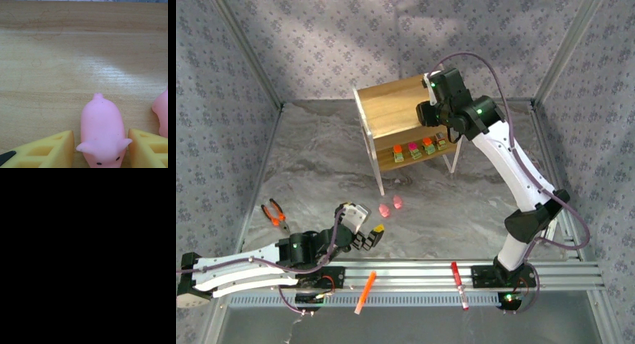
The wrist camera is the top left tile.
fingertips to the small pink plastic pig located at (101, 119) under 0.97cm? no
